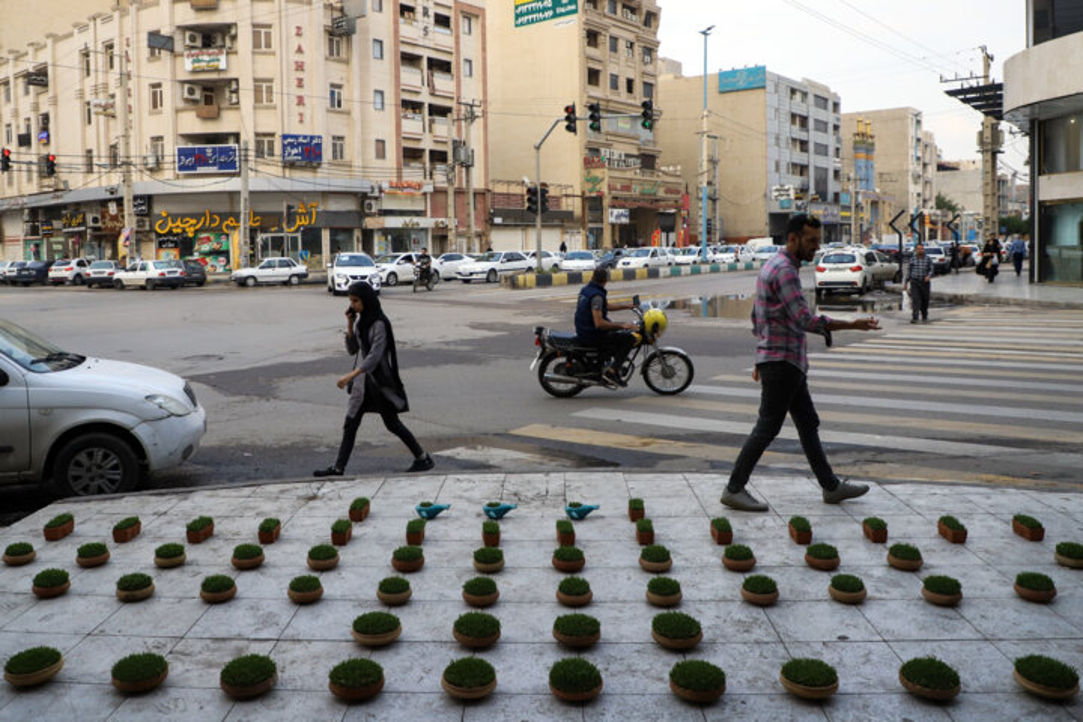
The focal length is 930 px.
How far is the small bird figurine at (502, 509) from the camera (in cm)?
602.7
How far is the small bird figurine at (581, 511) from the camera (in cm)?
597.7
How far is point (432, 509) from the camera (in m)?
6.051
